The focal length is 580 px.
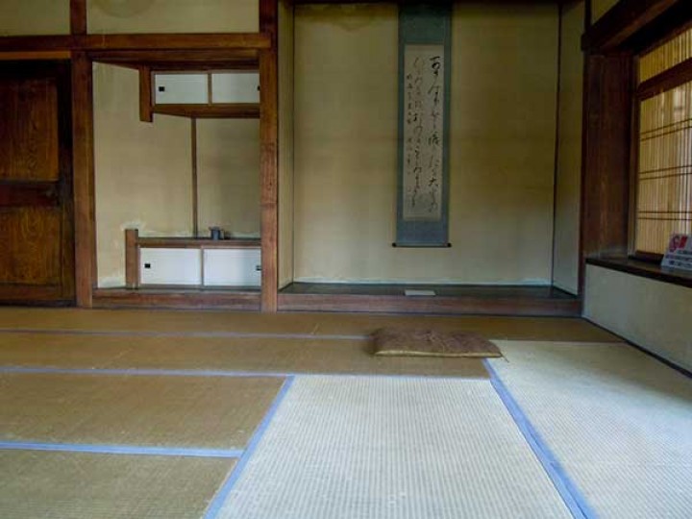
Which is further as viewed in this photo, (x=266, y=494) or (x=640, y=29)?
(x=640, y=29)

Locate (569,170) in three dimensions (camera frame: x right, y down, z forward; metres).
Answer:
(2.03, -0.81, 5.28)

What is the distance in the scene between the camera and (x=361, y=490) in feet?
5.87

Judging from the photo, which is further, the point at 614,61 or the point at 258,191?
the point at 258,191

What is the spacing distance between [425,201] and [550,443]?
3.88 metres

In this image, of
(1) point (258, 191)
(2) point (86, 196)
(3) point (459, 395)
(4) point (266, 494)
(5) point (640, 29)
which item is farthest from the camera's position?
(1) point (258, 191)

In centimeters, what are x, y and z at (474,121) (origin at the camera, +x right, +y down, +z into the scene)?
(127, -137, 577)

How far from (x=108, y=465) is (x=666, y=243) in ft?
12.5

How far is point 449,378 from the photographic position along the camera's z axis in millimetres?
3012

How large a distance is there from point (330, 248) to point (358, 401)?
3.44 meters

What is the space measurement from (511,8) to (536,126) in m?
1.17

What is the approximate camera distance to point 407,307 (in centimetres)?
496

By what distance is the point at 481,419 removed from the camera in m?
2.40

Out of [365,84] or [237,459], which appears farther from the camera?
[365,84]

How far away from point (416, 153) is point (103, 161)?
2.96 meters

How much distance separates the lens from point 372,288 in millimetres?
5496

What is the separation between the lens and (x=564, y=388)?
284cm

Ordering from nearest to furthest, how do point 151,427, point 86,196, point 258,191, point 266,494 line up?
point 266,494 → point 151,427 → point 86,196 → point 258,191

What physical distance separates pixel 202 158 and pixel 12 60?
1852mm

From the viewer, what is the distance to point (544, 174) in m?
5.74

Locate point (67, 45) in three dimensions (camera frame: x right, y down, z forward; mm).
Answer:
(-2410, -1852, 5047)

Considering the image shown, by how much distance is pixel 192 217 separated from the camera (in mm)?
6074

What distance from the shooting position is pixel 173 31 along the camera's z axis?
499cm
